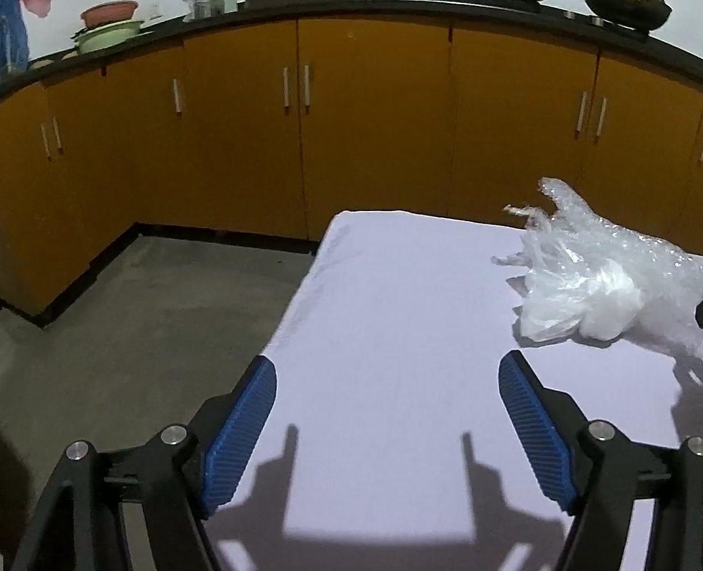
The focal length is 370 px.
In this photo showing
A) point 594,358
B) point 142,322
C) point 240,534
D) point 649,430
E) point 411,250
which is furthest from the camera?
point 142,322

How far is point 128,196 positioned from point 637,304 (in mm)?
1513

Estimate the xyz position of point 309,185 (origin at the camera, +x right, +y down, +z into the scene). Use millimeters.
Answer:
(-126, -287, 1034)

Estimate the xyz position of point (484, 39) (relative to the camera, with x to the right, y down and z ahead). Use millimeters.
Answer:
(302, -582, 683)

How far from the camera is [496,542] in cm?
11.9

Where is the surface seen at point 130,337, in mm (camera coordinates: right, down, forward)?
(-667, 162, 955)

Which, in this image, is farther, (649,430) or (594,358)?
(594,358)

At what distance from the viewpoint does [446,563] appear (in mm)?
114

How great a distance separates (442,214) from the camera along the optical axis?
3.273ft

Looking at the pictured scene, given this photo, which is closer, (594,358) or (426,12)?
(594,358)

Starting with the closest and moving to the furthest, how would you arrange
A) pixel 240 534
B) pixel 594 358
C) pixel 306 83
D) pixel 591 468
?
pixel 591 468 < pixel 240 534 < pixel 594 358 < pixel 306 83

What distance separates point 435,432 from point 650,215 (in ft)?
3.620

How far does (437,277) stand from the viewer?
0.865 feet

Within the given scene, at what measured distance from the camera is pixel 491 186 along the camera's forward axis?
91.1 centimetres

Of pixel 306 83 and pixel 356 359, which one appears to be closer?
pixel 356 359

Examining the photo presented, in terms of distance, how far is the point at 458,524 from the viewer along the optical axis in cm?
12.8

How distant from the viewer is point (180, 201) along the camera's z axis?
117.3 centimetres

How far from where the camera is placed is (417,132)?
0.870 m

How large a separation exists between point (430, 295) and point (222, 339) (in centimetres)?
83.2

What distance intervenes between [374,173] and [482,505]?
36.43 inches

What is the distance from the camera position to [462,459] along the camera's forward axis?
0.504ft

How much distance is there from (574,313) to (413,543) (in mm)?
167

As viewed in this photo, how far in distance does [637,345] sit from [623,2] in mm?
1142
